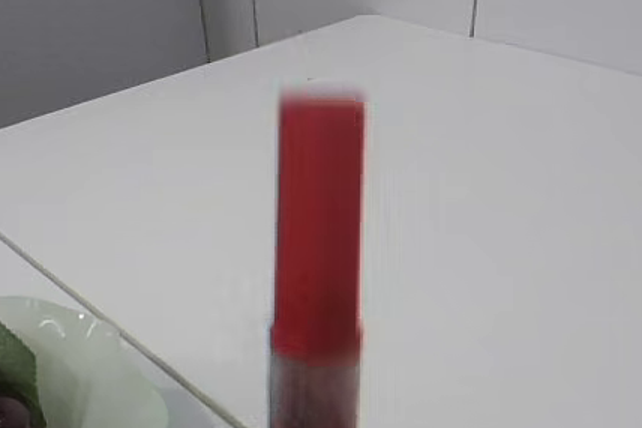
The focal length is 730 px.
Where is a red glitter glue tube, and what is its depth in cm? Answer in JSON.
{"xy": [315, 334], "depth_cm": 9.7}
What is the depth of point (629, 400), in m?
0.37
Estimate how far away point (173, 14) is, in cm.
118.7
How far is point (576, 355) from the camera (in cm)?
40.1
